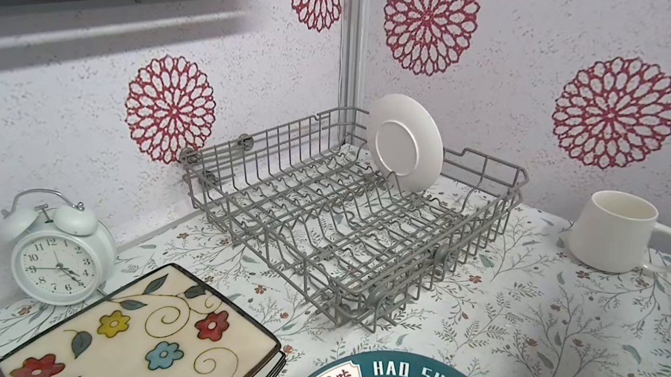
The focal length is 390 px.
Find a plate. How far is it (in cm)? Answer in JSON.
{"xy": [404, 137], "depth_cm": 68.7}
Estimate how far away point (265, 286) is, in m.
0.565
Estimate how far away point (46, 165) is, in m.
0.560
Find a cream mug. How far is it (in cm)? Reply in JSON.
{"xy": [617, 224], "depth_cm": 55.6}
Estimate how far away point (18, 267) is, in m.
0.490
